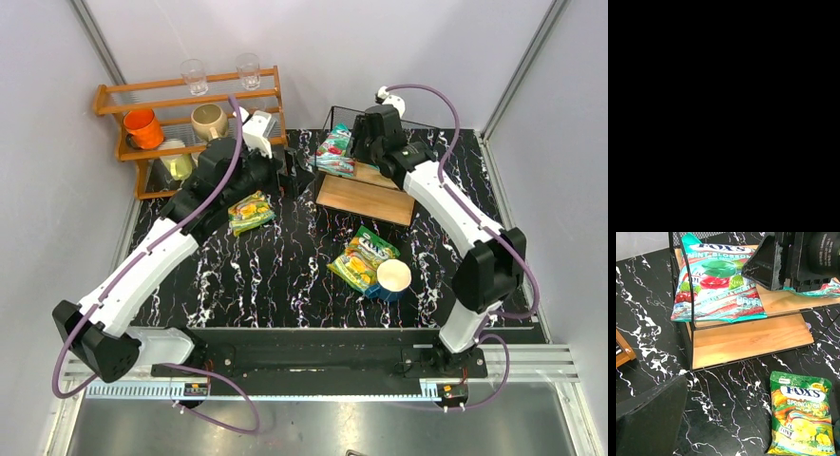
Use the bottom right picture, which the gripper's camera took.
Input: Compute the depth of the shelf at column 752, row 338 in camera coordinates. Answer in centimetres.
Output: Around 55.2 cm.
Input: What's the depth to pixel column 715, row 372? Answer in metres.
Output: Around 0.520 m.
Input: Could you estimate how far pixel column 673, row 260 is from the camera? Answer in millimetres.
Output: Around 437 mm.
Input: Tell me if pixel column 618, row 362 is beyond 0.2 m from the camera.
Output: Yep.
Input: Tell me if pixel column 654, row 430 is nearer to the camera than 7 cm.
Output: Nope.
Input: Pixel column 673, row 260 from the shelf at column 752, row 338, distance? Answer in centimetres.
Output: Around 22.2 cm.
